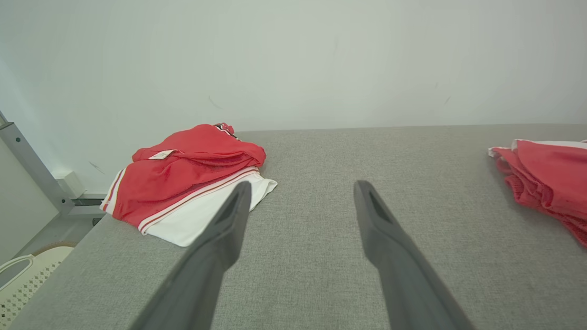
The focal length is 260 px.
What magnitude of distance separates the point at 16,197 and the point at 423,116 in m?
1.11

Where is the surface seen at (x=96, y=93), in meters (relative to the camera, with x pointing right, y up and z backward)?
(-0.531, 0.193, -0.705)

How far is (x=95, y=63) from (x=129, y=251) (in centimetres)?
60.6

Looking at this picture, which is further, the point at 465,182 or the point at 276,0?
the point at 276,0

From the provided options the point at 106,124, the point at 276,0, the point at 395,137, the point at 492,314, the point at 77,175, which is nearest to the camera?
the point at 492,314

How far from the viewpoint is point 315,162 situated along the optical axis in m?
0.39

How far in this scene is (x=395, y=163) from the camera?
14.14 inches

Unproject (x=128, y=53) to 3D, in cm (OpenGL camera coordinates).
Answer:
(-40.4, 27.3, -64.4)

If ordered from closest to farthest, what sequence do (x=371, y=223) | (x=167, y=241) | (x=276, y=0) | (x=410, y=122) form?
1. (x=371, y=223)
2. (x=167, y=241)
3. (x=276, y=0)
4. (x=410, y=122)

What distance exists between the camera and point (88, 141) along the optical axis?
2.578 ft

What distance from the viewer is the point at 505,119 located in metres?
0.60

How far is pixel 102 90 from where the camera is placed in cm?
69.8

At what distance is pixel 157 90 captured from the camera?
2.229 feet

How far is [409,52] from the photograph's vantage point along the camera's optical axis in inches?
22.23

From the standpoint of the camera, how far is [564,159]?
275 mm

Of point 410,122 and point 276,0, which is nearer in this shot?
point 276,0

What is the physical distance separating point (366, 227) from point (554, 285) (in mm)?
239

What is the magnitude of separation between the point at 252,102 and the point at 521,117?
0.66 meters

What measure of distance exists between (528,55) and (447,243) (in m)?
0.56

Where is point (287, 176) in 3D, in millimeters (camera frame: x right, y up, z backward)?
(-7, -16, -363)

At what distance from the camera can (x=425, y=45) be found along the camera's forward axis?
21.81 inches

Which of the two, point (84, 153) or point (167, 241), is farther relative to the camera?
point (84, 153)

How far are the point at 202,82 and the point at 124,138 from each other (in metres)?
0.32
